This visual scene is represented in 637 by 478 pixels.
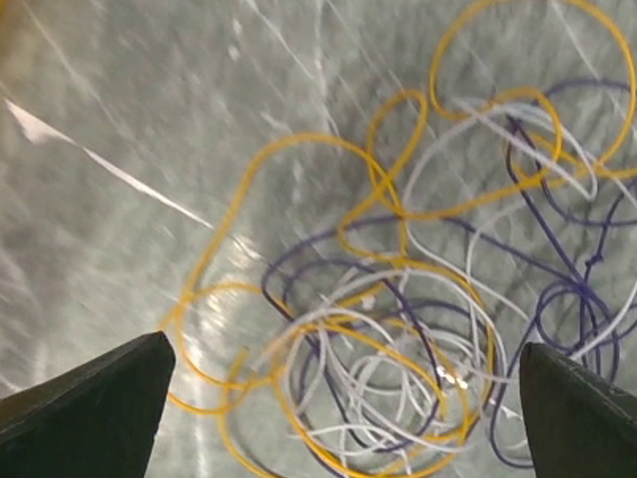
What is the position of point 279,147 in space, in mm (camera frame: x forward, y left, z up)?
(273, 16, 39)

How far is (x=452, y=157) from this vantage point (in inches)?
10.64

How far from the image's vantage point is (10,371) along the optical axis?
286 mm

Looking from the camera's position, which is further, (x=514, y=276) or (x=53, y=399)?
(x=514, y=276)

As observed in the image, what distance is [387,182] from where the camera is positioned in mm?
272

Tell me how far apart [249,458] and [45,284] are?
120 mm

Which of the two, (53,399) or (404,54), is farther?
(404,54)

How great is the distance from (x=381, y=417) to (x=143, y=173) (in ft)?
0.50

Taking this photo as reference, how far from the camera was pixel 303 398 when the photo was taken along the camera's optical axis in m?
0.28

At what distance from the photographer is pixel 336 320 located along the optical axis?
0.28 meters

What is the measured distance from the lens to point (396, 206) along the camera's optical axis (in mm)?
273

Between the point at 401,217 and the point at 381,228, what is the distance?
0.41 inches

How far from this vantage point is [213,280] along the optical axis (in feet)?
0.92

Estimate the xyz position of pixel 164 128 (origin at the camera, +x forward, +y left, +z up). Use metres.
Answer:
(0.274, 0.066, 0.047)

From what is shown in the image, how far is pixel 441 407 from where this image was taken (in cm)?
27.7

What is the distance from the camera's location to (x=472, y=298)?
0.898 ft

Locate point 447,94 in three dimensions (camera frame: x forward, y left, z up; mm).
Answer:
(268, -56, 62)

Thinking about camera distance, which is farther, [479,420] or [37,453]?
[479,420]

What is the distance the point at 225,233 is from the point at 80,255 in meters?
0.07

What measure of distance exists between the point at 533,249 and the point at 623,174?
0.169 ft

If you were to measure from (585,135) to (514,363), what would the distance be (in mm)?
107
